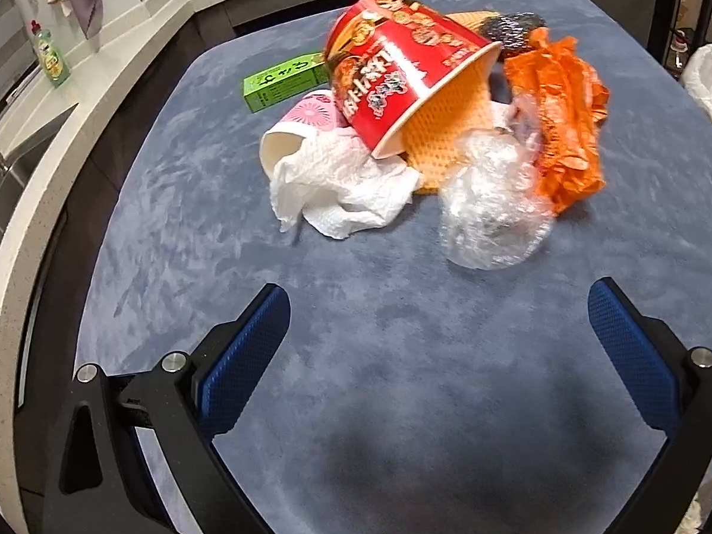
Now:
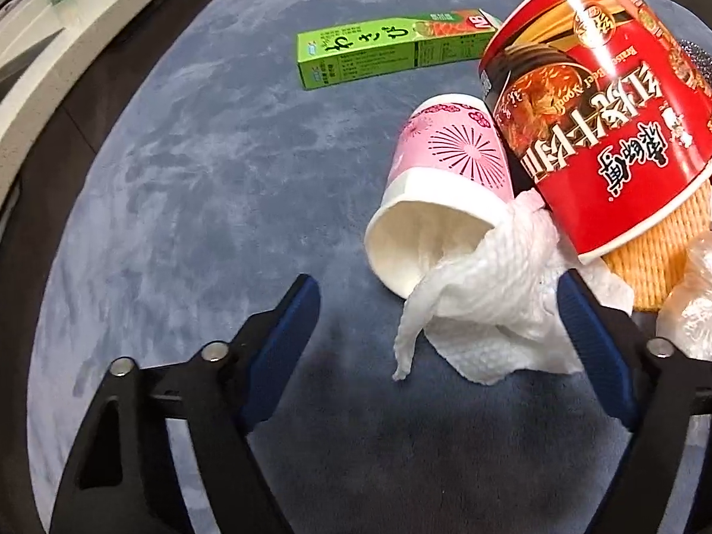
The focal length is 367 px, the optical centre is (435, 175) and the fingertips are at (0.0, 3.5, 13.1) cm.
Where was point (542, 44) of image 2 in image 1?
[339, 50]
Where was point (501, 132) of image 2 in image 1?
[335, 103]
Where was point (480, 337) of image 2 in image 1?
[327, 208]
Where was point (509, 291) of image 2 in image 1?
[316, 166]
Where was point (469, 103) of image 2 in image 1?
[321, 93]
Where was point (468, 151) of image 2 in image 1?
[307, 113]
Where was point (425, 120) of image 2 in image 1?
[294, 106]
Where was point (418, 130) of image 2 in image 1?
[290, 110]
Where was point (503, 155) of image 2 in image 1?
[334, 113]
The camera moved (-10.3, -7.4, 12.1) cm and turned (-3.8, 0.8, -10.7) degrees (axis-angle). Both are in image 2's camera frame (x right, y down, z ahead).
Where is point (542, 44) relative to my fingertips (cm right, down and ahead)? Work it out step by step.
In image 1: (339, 50)
Lens distortion: too large to triangulate
Depth by eye ≈ 14.1 cm
Right of the camera ≈ 4.5 cm
Down from the camera ≈ -5.5 cm
Offset = (right, down, depth) - fingertips = (4.5, -5.5, 14.1) - (0.0, 3.5, 13.1) = (4.5, -9.0, 1.0) cm
Between the fingers? no
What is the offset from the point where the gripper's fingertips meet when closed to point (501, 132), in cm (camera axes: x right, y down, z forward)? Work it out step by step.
In image 1: (335, 103)
Lens distortion: small
Without the rotation = (335, 103) rotated by (3.8, -0.8, 10.7) degrees = (345, 59)
Parallax in x = 345 - 501 = -156 px
Pixels from centre = 345 - 435 = -90 px
Depth = (focal length * move right - pixels from centre * move ahead) / parallax = (367 * (-10.3) - (-90) * 12.1) / (-156) = (-3780.1 - (-1089)) / (-156) = -2691.1 / (-156) = 17.3 cm
Right of the camera = (x - centre x) * depth / focal length = (501 - 435) * 17.3 / 367 = 3.1 cm
Down from the camera = (y - centre y) * depth / focal length = (132 - 175) * 17.3 / 367 = -2.0 cm
Offset = (right, down, depth) - fingertips = (3.1, -2.0, 17.3) - (0.0, 3.5, 13.1) = (3.1, -5.5, 4.2) cm
Between the fingers? no
